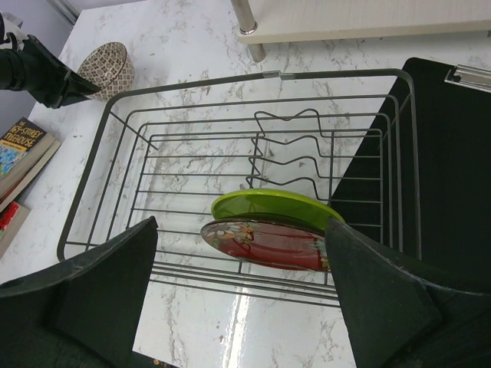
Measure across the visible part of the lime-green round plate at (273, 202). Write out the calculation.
Real size ≈ 12.4 cm
Edges: (215, 201), (338, 214)
Apparent size = √((338 − 215)² + (214 − 201)²) = 124 px
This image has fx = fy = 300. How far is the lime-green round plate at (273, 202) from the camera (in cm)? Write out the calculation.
Distance from the camera = focal length × real size ÷ apparent size = 300 × 12.4 ÷ 124 = 30.0 cm
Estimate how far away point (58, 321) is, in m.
0.070
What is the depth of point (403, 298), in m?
0.076
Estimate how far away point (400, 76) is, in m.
0.321
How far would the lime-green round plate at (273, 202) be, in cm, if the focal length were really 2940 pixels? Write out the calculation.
Distance from the camera = focal length × real size ÷ apparent size = 2940 × 12.4 ÷ 124 = 294.0 cm
